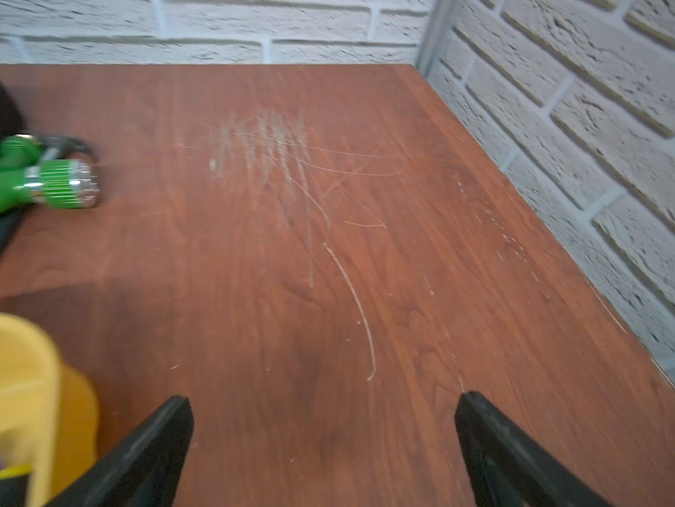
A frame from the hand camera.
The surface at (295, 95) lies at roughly 0.40 meters from the camera.
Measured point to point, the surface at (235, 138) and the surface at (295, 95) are 0.13 meters apart.
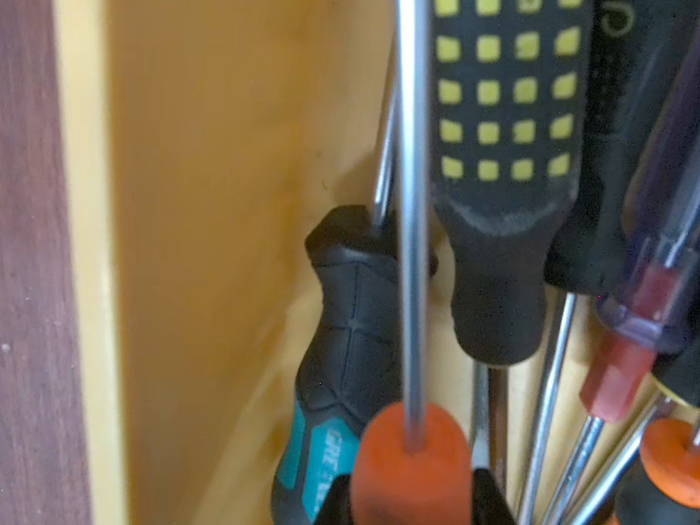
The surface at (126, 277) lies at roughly 0.07 meters from the camera.
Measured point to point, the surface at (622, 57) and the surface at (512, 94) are 0.03 meters apart.
